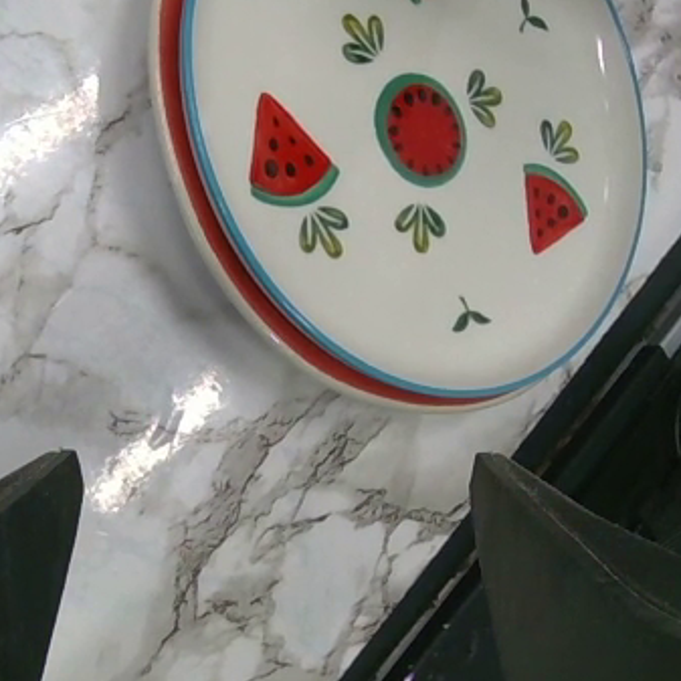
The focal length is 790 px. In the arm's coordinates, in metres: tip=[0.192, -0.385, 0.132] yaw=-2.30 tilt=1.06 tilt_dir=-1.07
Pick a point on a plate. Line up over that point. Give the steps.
Plate: at (233, 275)
Going straight down, the gripper lands at: (102, 464)
Offset right in the image ≈ 0.030 m
Offset up in the image ≈ 0.058 m
Image right, in the arm's axes = (cos(yaw), sin(yaw)) = (cos(-2.30), sin(-2.30)) = (-0.666, -0.746)
Image up, in the arm's axes = (-sin(yaw), cos(yaw)) = (0.746, -0.666)
Move = offset right * image right + offset up * image up = 0.030 * (-0.666, -0.746) + 0.058 * (0.746, -0.666) = (0.023, -0.061) m
Goal = tip + move = (0.192, -0.385) + (0.023, -0.061) = (0.215, -0.446) m
Length of the move = sqrt(0.023^2 + (-0.061)^2) = 0.065 m
Lined up before the move (within 0.02 m)? 0.065 >= 0.02, so no
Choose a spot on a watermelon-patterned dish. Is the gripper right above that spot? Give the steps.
Watermelon-patterned dish: at (413, 102)
Going straight down, the gripper lands at: (102, 464)
Offset right in the image ≈ 0.104 m
Offset up in the image ≈ 0.131 m
Image right, in the arm's axes = (cos(yaw), sin(yaw)) = (cos(-2.30), sin(-2.30)) = (-0.666, -0.746)
Image up, in the arm's axes = (-sin(yaw), cos(yaw)) = (0.746, -0.666)
Move = offset right * image right + offset up * image up = 0.104 * (-0.666, -0.746) + 0.131 * (0.746, -0.666) = (0.028, -0.165) m
Goal = tip + move = (0.192, -0.385) + (0.028, -0.165) = (0.220, -0.550) m
Length of the move = sqrt(0.028^2 + (-0.165)^2) = 0.167 m
Lined up (within 0.02 m)? 0.167 >= 0.02, so no
